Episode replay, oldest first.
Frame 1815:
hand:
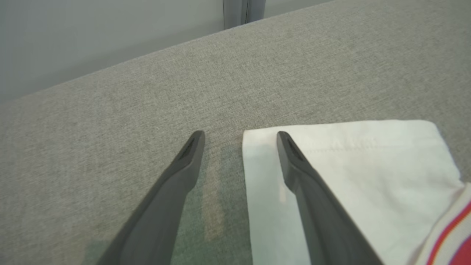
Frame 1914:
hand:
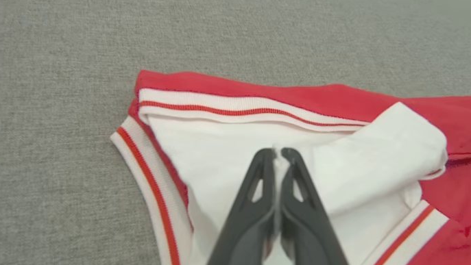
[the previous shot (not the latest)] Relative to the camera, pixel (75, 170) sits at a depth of 4.3 in.
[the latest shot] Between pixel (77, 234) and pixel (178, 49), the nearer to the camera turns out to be pixel (77, 234).
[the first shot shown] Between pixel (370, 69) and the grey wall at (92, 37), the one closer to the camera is pixel (370, 69).
